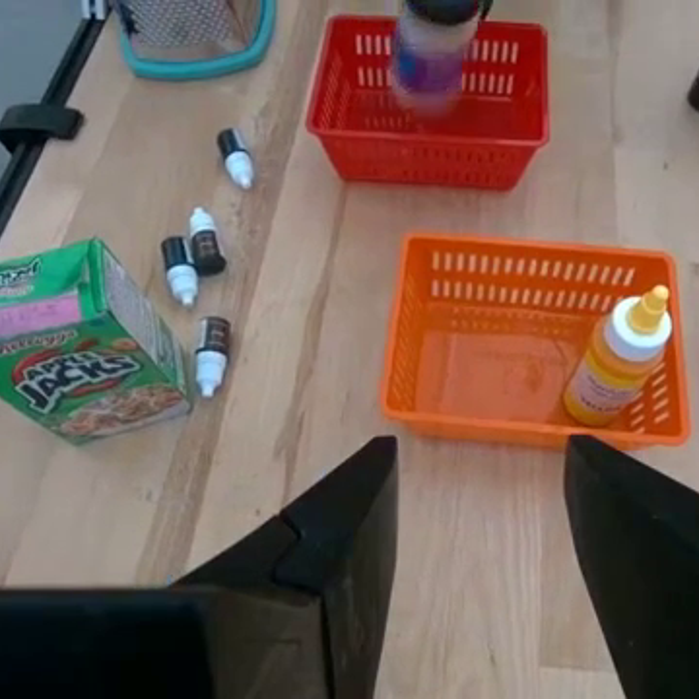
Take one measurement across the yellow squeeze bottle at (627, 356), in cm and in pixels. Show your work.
Physical size ≈ 3.3 cm
Opposite edges: (591, 338), (655, 371)
Size in pixels = √((655 - 591)² + (371 - 338)²) = 72 px
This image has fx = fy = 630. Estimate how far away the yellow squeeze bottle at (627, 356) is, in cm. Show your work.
Distance from the camera = focal length · physical size / size in pixels = 630 · 3.3 / 72 = 28.9 cm
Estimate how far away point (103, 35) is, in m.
0.52
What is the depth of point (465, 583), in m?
0.33
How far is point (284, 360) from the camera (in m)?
0.39
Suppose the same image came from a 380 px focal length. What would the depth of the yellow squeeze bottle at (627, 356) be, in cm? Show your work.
Distance from the camera = focal length · physical size / size in pixels = 380 · 3.3 / 72 = 17.4 cm
